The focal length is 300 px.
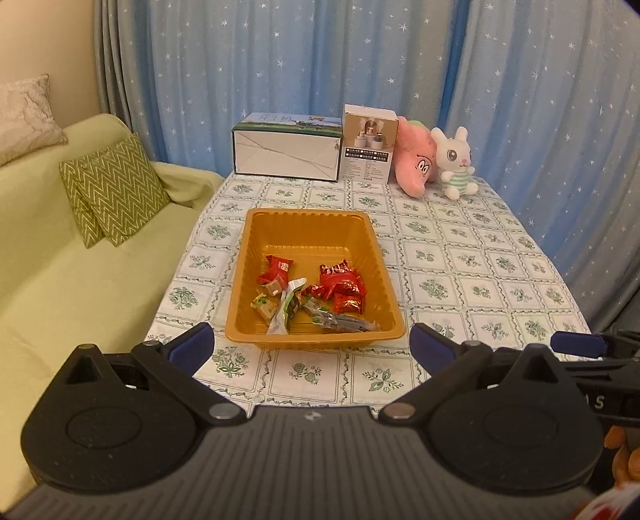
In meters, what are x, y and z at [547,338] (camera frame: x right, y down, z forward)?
(0.427, 0.154, 0.401)

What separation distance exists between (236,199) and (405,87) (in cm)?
64.4

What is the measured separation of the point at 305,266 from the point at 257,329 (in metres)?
0.152

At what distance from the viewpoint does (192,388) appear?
0.068 metres

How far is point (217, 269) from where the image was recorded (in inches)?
19.52

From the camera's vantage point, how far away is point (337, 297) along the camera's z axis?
0.449m

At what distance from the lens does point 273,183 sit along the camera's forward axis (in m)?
0.736

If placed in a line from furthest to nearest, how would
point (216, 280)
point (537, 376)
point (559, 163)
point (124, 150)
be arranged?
point (124, 150) > point (559, 163) > point (216, 280) > point (537, 376)

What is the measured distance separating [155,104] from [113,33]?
0.475 metres

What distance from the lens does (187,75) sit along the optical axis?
3.434ft

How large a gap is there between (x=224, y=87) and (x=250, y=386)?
111.3cm

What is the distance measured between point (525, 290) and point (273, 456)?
2.073 ft

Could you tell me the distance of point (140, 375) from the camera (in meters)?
0.079

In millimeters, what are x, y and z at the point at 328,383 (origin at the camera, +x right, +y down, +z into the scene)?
(20, 165, 355)

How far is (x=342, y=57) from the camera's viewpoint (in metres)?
0.848

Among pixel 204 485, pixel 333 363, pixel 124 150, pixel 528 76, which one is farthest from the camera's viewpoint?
pixel 124 150

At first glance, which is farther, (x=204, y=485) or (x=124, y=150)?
(x=124, y=150)

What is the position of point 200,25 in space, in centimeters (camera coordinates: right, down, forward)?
(-45.6, -92.6, 88.8)

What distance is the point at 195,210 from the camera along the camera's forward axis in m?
1.230

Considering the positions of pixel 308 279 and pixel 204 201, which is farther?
pixel 204 201

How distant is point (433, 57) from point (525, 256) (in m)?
0.617

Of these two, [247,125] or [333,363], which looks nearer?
[333,363]

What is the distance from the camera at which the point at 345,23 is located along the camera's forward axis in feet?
2.500
